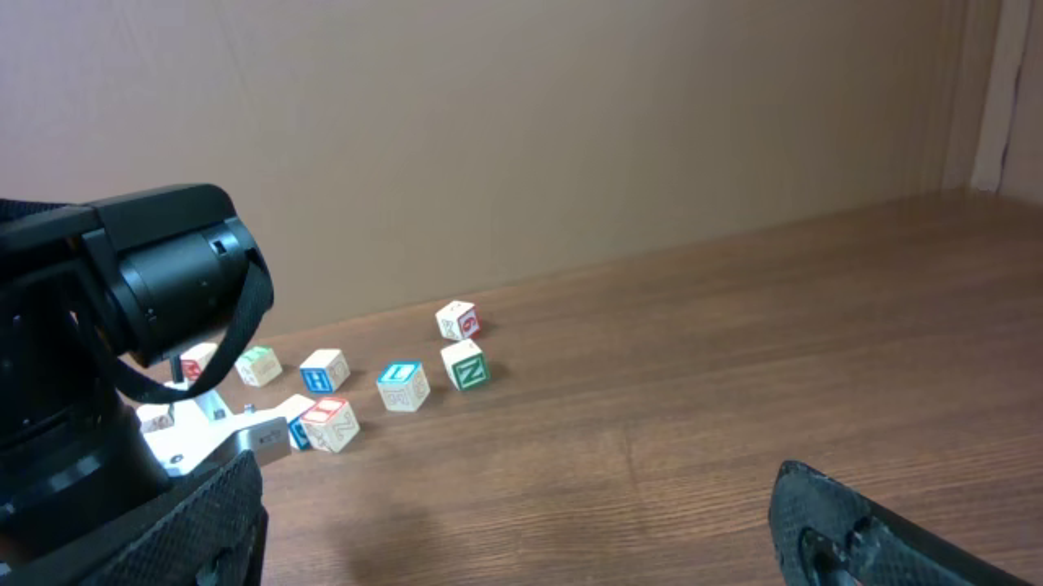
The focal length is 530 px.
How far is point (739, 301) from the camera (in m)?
0.491
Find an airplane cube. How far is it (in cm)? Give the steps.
Pixel: (403, 388)
Opposite edges: (395, 364), (411, 410)
Size in pixels = sqrt((411 - 395)^2 + (410 - 364)^2) = 49 px
True size ≈ 4.1 cm
Distance from the camera = focal length * true size / size in pixels = 530 * 4.1 / 49 = 44.3 cm
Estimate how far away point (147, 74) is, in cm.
53.7
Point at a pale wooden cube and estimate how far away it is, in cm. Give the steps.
Pixel: (331, 424)
Opposite edges: (310, 443), (350, 407)
Size in pixels = sqrt((350 - 310)^2 + (443 - 407)^2) = 54 px
True size ≈ 4.2 cm
Distance from the camera = focal length * true size / size in pixels = 530 * 4.2 / 54 = 41.2 cm
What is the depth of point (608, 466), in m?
0.343
